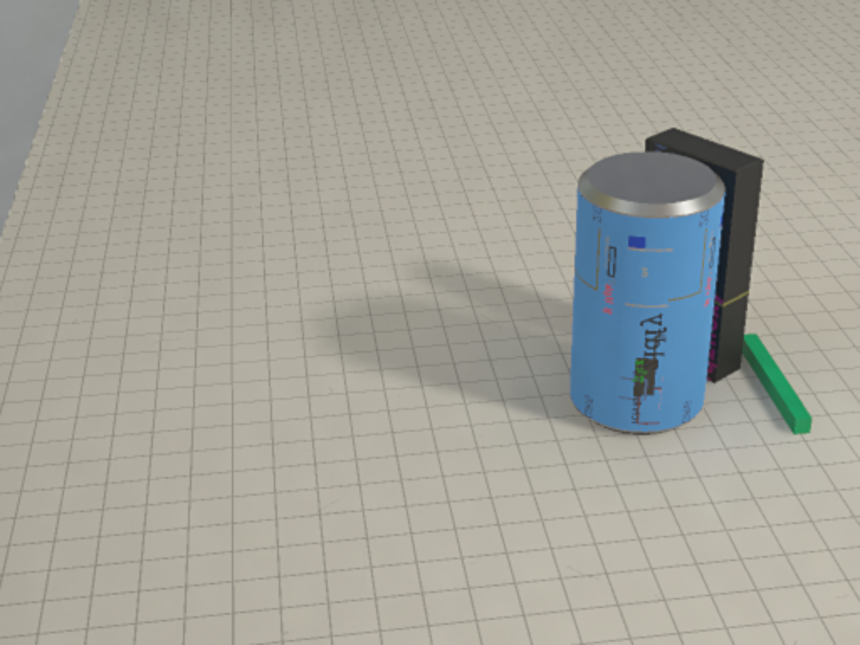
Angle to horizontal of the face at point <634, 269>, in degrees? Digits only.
90
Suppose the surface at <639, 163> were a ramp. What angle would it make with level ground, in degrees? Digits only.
0
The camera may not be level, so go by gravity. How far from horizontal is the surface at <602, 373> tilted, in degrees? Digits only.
90
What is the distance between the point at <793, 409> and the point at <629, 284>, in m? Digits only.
0.113
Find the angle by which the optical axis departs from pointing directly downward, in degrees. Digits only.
60
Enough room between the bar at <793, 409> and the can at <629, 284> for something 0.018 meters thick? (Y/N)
Y
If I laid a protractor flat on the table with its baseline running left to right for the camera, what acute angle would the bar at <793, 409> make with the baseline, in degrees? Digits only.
83
